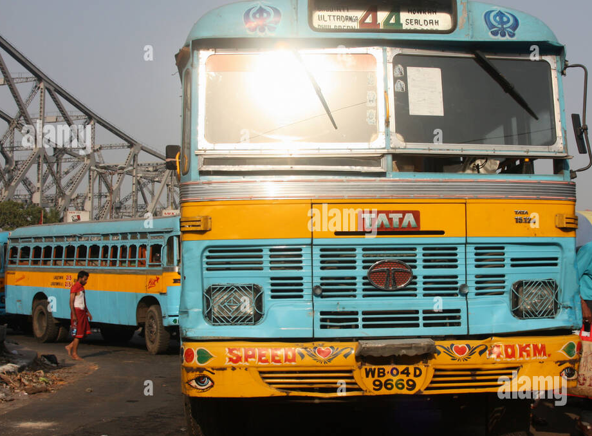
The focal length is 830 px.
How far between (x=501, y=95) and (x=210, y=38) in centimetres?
205

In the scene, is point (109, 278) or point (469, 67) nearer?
point (469, 67)

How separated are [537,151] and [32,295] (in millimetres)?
18022

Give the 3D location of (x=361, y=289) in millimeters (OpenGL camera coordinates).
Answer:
(423, -458, -5279)

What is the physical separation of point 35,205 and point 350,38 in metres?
76.5

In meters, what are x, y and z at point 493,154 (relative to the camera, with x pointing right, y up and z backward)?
(1.35, 0.44, -5.61)

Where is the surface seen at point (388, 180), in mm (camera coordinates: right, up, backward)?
(607, 250, -5422)

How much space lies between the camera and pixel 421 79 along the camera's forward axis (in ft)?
18.7

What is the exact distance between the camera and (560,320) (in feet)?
17.9

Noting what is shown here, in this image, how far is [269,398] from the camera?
17.2 ft

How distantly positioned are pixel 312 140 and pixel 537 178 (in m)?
1.57

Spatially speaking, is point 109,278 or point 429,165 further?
point 109,278

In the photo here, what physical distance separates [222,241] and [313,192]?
66 centimetres

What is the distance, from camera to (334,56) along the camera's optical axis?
225 inches

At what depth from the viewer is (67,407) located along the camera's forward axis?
30.6 feet

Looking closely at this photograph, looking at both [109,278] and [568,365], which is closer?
[568,365]

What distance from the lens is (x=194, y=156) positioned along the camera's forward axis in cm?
559

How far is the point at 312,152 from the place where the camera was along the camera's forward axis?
5.45 m

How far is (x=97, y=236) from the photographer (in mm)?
18998

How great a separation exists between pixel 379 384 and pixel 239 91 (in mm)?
2166

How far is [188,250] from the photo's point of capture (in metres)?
5.40
